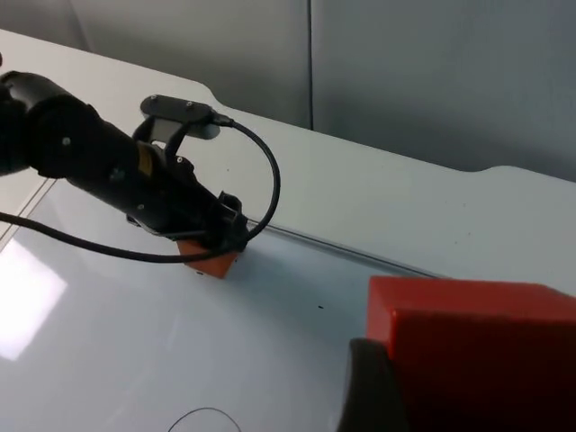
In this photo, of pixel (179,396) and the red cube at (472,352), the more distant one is pixel (179,396).
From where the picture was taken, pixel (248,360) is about 54 cm away.
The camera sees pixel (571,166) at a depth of 68 cm.
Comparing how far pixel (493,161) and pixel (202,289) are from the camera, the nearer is pixel (202,289).
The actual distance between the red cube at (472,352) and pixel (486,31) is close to 56 cm.
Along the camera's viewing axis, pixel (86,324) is 57 cm out.
